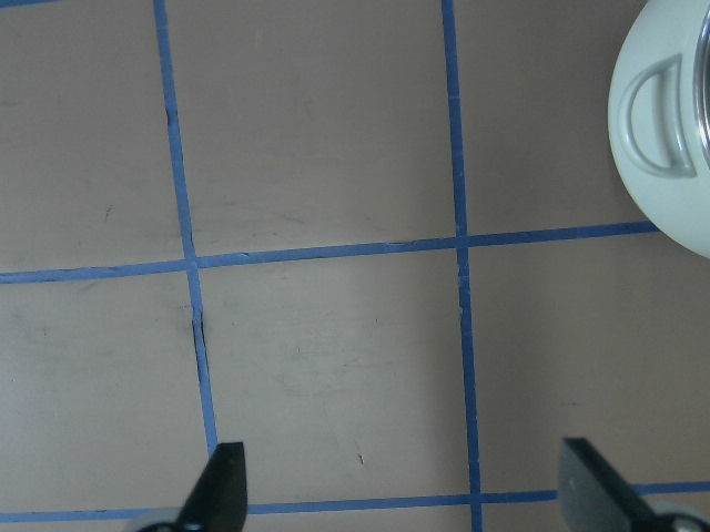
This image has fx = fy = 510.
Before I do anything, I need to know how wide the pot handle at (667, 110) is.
Roughly 3.4 cm.
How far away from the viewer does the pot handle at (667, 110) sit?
Roughly 30.4 cm.
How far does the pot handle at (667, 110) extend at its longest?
Roughly 6.4 cm.
